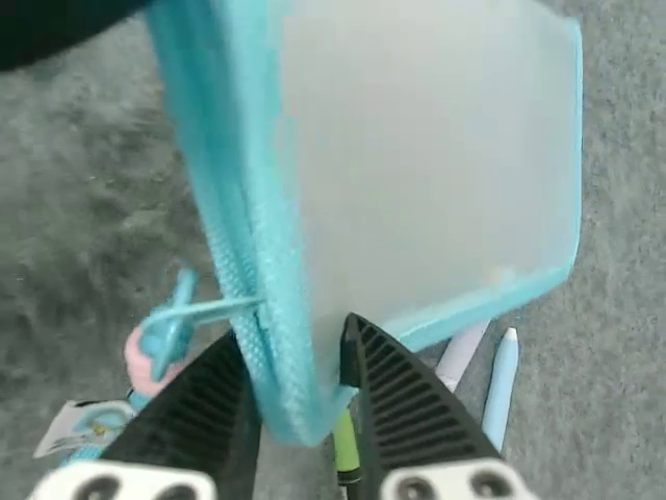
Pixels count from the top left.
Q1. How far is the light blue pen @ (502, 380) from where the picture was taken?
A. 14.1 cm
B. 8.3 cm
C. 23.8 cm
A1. C

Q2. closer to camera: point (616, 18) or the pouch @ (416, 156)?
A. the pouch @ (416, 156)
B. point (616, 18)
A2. A

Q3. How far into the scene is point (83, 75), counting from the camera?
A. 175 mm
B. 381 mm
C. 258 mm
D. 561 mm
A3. A

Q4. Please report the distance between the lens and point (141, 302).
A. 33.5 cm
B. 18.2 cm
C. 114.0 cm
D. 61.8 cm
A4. B

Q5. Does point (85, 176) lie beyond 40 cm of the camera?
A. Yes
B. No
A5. B

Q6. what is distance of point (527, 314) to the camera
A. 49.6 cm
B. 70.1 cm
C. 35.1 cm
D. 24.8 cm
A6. D

